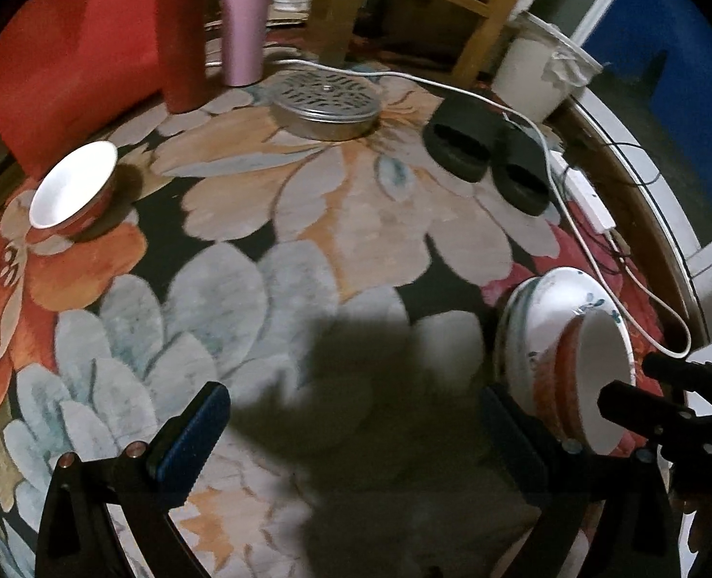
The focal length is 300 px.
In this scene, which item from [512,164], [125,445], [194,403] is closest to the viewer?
[194,403]

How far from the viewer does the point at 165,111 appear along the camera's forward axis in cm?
28.6

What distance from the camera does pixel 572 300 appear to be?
0.813ft

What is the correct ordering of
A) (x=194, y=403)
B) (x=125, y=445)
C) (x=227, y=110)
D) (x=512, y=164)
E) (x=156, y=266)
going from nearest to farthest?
(x=194, y=403) → (x=125, y=445) → (x=156, y=266) → (x=227, y=110) → (x=512, y=164)

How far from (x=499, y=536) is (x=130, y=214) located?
440 millimetres

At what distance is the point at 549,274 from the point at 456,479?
18.7cm

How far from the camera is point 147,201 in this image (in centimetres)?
22.6

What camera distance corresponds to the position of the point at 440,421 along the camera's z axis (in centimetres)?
20.6

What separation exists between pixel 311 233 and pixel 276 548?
249 millimetres

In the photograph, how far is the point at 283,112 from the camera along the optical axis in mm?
280

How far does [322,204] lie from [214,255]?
4.22 inches

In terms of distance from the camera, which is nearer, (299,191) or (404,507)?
(404,507)

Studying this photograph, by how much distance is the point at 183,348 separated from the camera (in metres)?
0.19

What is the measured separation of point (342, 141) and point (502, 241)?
0.21 metres

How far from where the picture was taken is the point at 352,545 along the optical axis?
15.1 centimetres

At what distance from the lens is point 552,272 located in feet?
0.73

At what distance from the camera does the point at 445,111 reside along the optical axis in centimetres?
33.8

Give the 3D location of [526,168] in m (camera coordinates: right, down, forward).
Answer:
(0.226, -0.162, 0.327)

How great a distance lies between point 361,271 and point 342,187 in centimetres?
9.5

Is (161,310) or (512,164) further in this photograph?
(512,164)

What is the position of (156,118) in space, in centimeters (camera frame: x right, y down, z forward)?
(-25.9, -22.6, 27.7)

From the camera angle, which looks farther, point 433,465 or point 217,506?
point 433,465

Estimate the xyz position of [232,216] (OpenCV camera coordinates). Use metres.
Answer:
(-0.108, -0.064, 0.240)
